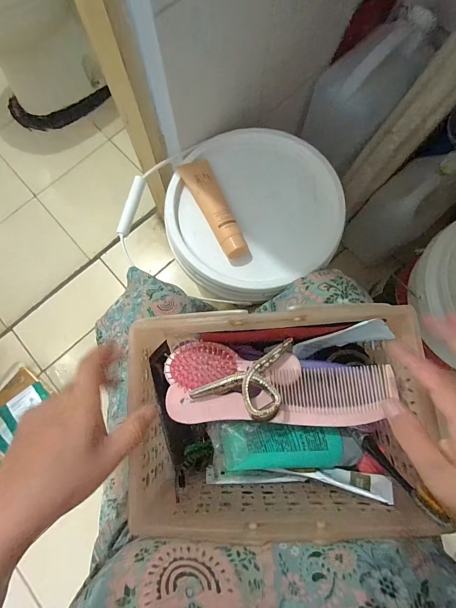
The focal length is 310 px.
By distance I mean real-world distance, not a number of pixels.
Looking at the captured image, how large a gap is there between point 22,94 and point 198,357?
116.0 centimetres

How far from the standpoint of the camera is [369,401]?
0.30m

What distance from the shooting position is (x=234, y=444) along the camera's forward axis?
0.29m

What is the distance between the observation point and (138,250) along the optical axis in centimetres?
87.2

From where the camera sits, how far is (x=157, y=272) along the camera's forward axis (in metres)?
0.88

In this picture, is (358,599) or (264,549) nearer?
(358,599)

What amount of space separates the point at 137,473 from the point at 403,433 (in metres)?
0.22

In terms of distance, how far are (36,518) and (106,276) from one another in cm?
73.4

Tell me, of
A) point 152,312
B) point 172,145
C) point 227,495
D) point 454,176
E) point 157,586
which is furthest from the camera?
point 454,176

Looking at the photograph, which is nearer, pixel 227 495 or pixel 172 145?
pixel 227 495

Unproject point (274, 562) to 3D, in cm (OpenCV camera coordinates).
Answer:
(3.2, 18.5, 23.6)

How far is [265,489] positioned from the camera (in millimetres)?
314

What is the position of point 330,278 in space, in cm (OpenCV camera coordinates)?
(13.8, -3.6, 43.5)

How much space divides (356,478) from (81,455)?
0.26 metres

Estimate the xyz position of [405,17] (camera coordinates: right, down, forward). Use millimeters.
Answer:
(356, -581, 630)

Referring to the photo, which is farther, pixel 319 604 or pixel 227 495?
pixel 227 495

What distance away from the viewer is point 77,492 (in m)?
0.23

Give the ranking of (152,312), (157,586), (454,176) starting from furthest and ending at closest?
1. (454,176)
2. (152,312)
3. (157,586)

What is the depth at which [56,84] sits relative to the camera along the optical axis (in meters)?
0.96

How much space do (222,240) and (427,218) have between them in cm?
48.5

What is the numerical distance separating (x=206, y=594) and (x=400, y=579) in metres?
0.13

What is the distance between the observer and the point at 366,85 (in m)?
0.65

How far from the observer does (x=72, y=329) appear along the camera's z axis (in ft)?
2.79
